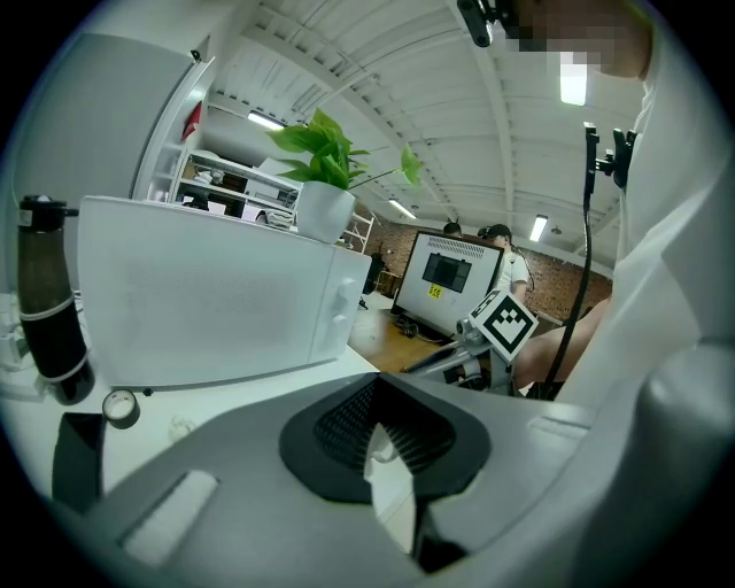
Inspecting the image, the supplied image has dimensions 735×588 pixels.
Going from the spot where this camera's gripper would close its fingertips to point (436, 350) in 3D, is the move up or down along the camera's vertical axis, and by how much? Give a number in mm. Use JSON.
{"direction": "down", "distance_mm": 41}

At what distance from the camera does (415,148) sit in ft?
7.610

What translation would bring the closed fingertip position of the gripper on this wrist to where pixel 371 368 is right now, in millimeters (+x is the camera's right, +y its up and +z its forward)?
(-8, -138, 309)

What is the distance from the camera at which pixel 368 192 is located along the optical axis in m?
4.156

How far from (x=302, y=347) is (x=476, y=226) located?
17.308 ft

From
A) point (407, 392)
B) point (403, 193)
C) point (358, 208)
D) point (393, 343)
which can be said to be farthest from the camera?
point (358, 208)

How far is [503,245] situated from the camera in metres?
1.176

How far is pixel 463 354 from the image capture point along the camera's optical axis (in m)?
0.209

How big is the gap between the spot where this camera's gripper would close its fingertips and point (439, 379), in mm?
143

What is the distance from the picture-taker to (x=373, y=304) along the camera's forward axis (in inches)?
136.23

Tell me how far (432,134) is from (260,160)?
12.171 ft

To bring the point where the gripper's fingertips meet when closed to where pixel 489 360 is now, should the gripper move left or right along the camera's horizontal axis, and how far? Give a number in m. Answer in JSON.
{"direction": "right", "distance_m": 0.139}

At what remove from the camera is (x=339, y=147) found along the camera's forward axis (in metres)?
0.199

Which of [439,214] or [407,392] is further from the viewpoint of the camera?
[439,214]

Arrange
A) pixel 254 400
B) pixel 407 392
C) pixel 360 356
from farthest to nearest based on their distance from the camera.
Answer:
1. pixel 360 356
2. pixel 254 400
3. pixel 407 392

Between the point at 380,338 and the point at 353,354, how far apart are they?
0.214 metres

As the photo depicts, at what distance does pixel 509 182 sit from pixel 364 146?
8.218 feet

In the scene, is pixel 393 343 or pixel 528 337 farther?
pixel 393 343

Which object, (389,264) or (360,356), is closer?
(360,356)

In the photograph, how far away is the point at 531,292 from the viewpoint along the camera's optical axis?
3217 millimetres

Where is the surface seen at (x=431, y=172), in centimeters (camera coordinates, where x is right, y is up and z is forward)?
(116.1, 233.0, 288.3)

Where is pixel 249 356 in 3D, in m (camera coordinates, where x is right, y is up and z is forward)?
(-0.196, -0.104, 0.238)

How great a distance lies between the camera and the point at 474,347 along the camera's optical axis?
20.2cm

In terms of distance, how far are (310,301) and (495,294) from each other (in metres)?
0.280

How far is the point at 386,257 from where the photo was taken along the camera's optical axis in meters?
4.566

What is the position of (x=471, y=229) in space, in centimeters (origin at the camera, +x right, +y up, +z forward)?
(274.7, 174.8, 423.3)

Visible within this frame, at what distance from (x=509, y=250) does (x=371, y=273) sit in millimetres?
2362
